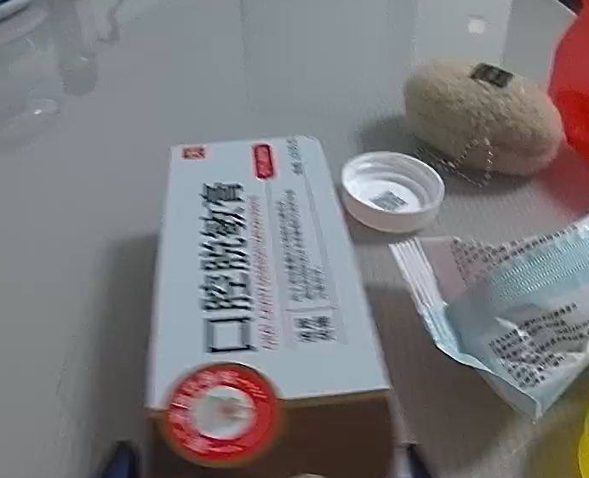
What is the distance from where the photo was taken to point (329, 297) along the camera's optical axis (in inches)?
5.01

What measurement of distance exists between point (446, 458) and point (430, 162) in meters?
0.142

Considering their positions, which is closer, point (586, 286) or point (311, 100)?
point (586, 286)

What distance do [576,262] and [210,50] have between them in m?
0.279

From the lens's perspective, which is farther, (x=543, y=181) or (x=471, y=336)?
(x=543, y=181)

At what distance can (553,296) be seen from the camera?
0.428ft

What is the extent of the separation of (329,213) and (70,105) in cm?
21.2

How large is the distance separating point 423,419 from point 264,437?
0.204 ft

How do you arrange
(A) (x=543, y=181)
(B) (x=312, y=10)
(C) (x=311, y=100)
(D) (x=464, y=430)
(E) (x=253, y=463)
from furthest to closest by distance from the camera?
(B) (x=312, y=10), (C) (x=311, y=100), (A) (x=543, y=181), (D) (x=464, y=430), (E) (x=253, y=463)

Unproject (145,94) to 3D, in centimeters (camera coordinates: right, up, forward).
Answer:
(-8.6, 8.7, 29.1)

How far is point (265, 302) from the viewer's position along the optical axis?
0.125 meters

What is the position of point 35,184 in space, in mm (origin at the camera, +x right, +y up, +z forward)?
(-123, 29, 228)

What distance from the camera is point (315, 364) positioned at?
4.40 inches

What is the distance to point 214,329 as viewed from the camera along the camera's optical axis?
118 mm

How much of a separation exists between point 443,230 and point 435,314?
61mm

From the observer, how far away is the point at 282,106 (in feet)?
0.899

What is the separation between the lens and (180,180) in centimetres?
16.5

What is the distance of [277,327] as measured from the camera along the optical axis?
12.0 cm

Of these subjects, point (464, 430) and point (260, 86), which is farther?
point (260, 86)

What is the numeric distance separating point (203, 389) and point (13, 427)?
0.077 meters

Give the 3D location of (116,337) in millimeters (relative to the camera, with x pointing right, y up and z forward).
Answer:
(-58, -31, 162)

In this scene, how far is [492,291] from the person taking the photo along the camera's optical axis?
0.457 feet

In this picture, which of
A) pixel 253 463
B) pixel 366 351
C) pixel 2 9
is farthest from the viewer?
pixel 2 9
